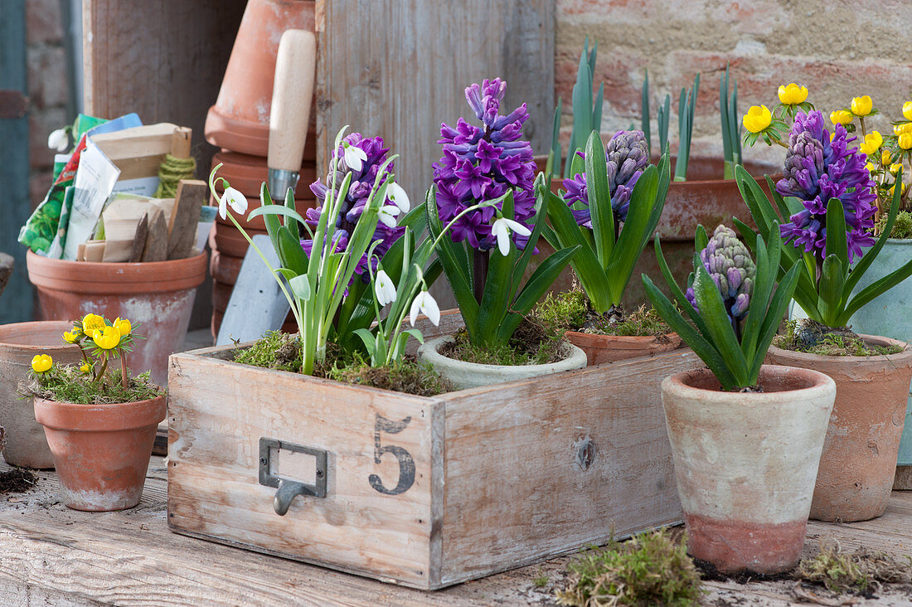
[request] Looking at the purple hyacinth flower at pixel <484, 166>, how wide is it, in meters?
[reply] 0.063 meters
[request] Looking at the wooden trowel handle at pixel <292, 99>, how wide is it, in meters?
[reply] 0.033 meters
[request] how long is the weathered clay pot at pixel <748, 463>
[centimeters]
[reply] 12.7 centimeters
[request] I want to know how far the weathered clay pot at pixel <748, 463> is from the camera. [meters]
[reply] 0.967 meters
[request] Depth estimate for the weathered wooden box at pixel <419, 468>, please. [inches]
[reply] 38.0 inches
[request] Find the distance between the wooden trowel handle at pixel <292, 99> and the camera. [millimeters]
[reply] 1419 millimeters
